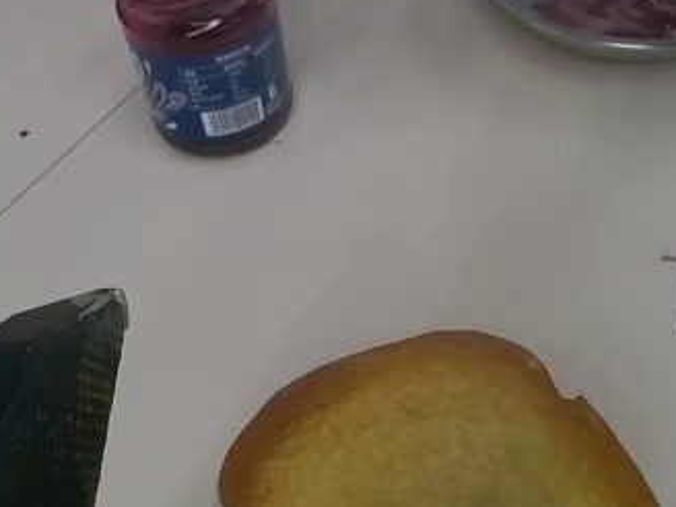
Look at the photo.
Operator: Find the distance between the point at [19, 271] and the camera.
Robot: approx. 29.2 cm
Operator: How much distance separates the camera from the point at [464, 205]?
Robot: approx. 29.3 cm
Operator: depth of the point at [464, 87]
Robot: approx. 33.0 cm
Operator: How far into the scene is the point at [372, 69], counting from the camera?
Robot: approx. 34.2 cm
